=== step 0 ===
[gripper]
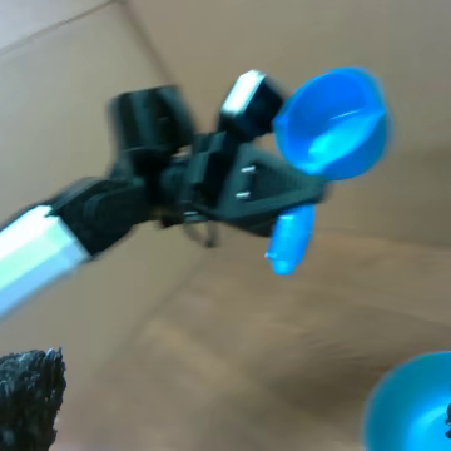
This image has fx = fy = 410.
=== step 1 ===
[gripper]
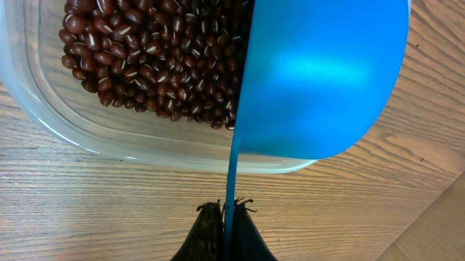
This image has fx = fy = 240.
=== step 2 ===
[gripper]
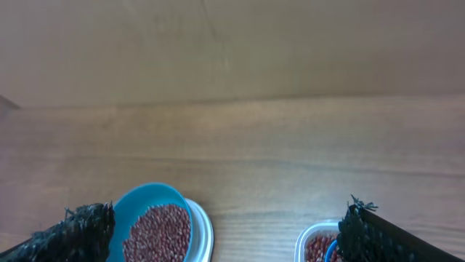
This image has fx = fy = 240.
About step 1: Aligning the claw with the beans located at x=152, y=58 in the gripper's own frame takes 1.5 inches to the left and 2.2 inches up.
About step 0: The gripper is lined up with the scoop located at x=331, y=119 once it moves 2.1 inches to the right and 0.3 inches up.
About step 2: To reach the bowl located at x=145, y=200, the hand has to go left.
